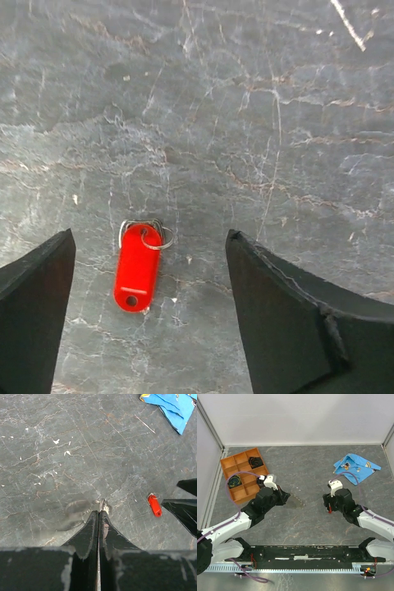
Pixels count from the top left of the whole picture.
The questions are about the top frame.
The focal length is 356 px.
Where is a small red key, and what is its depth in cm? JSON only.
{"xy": [138, 266], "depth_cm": 19.3}
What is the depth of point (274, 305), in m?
0.093
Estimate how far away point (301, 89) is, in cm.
20.2
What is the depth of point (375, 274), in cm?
19.9
